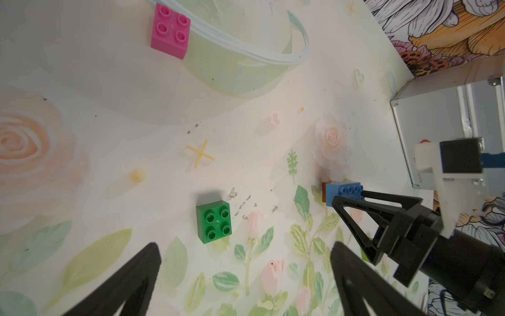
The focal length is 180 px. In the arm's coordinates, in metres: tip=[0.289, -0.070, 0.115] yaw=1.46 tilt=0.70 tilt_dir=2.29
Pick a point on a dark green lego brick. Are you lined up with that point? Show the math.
Dark green lego brick: at (213, 213)
Where the gripper would land, going straight down: (198, 208)
Error right in the picture ≈ 0.011 m
Error up in the picture ≈ -0.004 m
Picture right, in the arm's axes = (cos(yaw), sin(yaw)) = (cos(1.46), sin(1.46)) = (0.111, 0.994)
Picture up, in the arm's axes = (-sin(yaw), cos(yaw)) = (-0.994, 0.111)
Move = error right × picture right + error up × picture up = 0.011 × (0.111, 0.994) + (-0.004) × (-0.994, 0.111) = (0.005, 0.010) m
Target = tip + move = (0.289, -0.070) + (0.005, 0.010) = (0.294, -0.060) m
Distance to move = √(0.005² + 0.010²) = 0.011 m
Lined up (within 0.02 m)? 0.011 < 0.02, so yes
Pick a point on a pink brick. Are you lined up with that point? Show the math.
Pink brick: at (171, 25)
Where the gripper would land, going straight down: (198, 208)
Error right in the picture ≈ -0.028 m
Error up in the picture ≈ 0.165 m
Picture right, in the arm's axes = (cos(yaw), sin(yaw)) = (cos(1.46), sin(1.46)) = (0.111, 0.994)
Picture up, in the arm's axes = (-sin(yaw), cos(yaw)) = (-0.994, 0.111)
Move = error right × picture right + error up × picture up = -0.028 × (0.111, 0.994) + 0.165 × (-0.994, 0.111) = (-0.167, -0.010) m
Target = tip + move = (0.289, -0.070) + (-0.167, -0.010) = (0.122, -0.080) m
Distance to move = √((-0.167)² + (-0.010)²) = 0.167 m
Lined up (within 0.02 m)? 0.167 ≥ 0.02, so no
